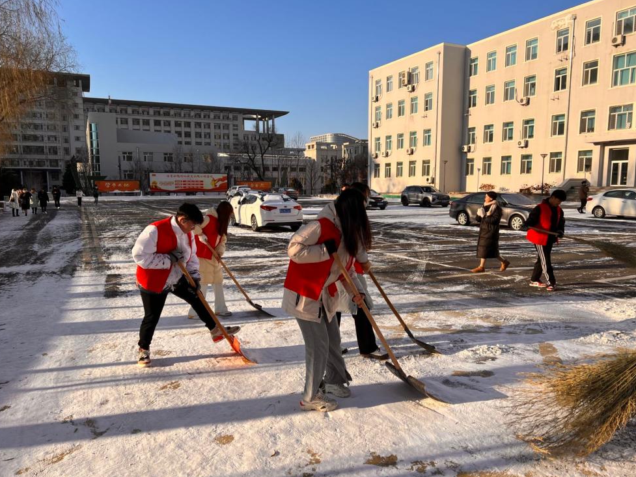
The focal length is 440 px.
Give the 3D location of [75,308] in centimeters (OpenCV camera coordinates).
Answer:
(-348, 100, 625)

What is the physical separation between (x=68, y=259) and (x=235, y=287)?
5.46 metres

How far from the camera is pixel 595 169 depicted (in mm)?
33728

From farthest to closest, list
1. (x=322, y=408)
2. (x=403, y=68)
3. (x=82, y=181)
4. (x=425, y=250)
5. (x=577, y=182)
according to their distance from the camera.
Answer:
(x=82, y=181) > (x=403, y=68) > (x=577, y=182) > (x=425, y=250) > (x=322, y=408)

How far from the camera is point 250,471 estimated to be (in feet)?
8.62

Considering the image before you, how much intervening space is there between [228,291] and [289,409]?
419cm

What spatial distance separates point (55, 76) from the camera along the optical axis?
70.1 ft

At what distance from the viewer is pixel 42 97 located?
22.4 meters

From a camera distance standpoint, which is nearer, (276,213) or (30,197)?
(276,213)

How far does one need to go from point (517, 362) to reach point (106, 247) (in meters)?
11.6

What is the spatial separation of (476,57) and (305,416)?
4935 centimetres

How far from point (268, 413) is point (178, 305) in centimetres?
353

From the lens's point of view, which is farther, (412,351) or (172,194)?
(172,194)

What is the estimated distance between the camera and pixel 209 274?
18.3 ft

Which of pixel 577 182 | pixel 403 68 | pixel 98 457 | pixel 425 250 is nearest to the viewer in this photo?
pixel 98 457

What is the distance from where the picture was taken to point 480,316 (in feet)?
18.7

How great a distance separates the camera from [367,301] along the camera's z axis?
4.16 m

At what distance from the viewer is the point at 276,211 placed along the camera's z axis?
1590 cm

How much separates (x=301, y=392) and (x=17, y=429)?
6.75 feet

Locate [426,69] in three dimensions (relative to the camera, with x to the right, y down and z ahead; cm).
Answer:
(1204, -1875, 4850)

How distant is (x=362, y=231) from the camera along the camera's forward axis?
120 inches

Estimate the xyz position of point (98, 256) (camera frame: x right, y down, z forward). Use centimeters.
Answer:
(-555, 44, 1105)
